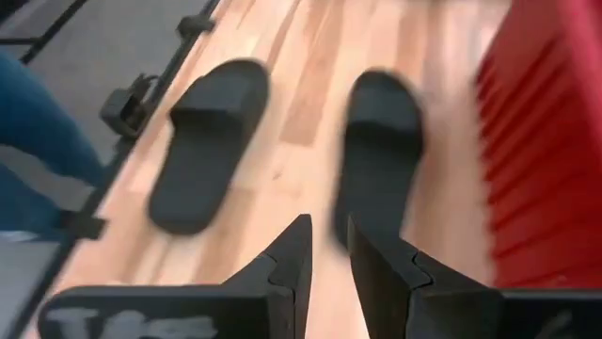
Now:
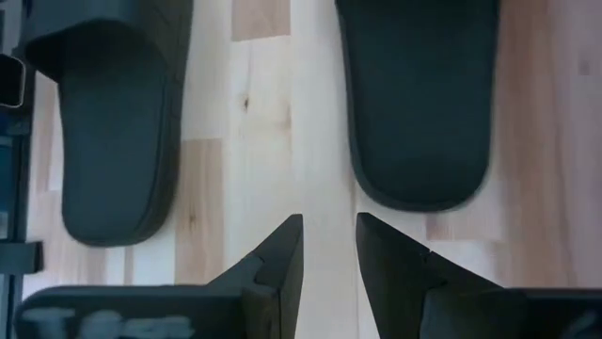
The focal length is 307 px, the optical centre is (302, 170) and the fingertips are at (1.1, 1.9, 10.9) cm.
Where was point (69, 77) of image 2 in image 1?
[182, 132]
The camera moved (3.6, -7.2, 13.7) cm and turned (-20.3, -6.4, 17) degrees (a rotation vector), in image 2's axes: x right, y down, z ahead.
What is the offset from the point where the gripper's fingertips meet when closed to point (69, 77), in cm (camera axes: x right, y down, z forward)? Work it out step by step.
In image 1: (182, 132)
Lens distortion: small
With the camera's turn undone = (182, 132) rotated by (20.3, 6.4, -17) degrees = (188, 53)
Parallax in x = 188 - 69 = 119 px
Pixels from centre = 188 - 302 = -114 px
Depth = (focal length * move right - pixels from centre * move ahead) / parallax = (307 * 3.6 - (-114) * 13.7) / 119 = (1105.2 - (-1561.8)) / 119 = 2667 / 119 = 22.4 cm
Right of the camera ~ -17.3 cm
Down from the camera ~ -6.9 cm
Offset = (right, down, depth) - fingertips = (-17.3, -6.9, 22.4) - (1.1, 1.9, 10.9) = (-18.4, -8.8, 11.5) cm
Between the fingers? no
